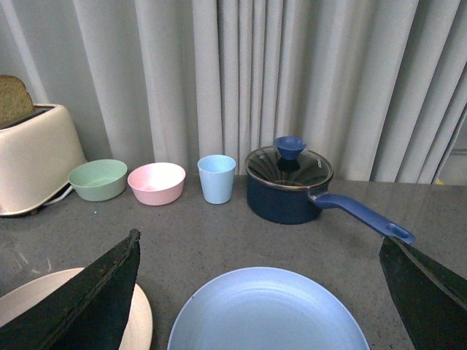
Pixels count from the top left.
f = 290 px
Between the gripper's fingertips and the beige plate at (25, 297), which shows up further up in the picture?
the gripper's fingertips
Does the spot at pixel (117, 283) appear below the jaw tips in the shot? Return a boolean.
true
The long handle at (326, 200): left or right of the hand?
right
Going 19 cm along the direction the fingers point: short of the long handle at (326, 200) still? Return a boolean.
true
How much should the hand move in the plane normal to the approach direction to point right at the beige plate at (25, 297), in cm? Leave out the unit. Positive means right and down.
(-27.8, 24.9)
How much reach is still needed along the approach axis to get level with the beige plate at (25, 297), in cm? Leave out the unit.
16.8
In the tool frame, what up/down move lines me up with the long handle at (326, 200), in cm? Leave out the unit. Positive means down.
19.9
